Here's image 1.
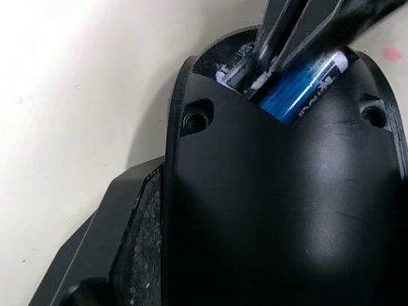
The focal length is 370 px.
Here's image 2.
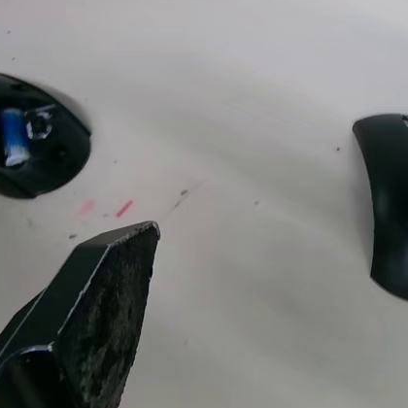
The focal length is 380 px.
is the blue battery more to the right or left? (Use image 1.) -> Right
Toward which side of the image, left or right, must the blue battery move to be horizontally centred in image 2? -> Right
